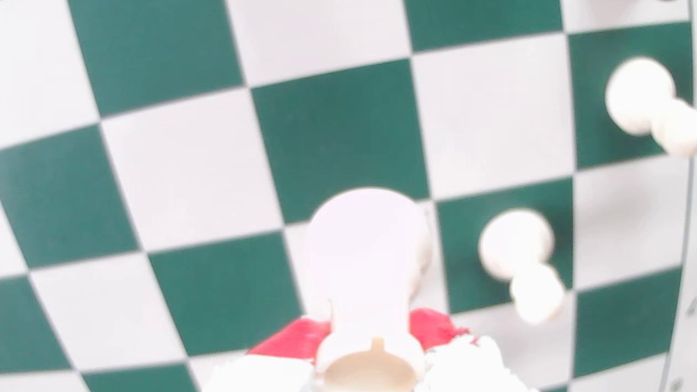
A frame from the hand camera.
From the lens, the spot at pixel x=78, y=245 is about 6.7 inches away.
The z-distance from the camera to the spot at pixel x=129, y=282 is 6.9 inches.
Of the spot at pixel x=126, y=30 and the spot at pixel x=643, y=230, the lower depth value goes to the spot at pixel x=126, y=30.
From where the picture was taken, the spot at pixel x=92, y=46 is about 5.7 inches away.
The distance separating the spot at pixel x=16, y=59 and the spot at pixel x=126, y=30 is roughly 1.2 inches.
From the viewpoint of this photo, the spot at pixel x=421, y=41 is 5.9 inches away.
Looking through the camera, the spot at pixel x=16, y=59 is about 5.7 inches away.
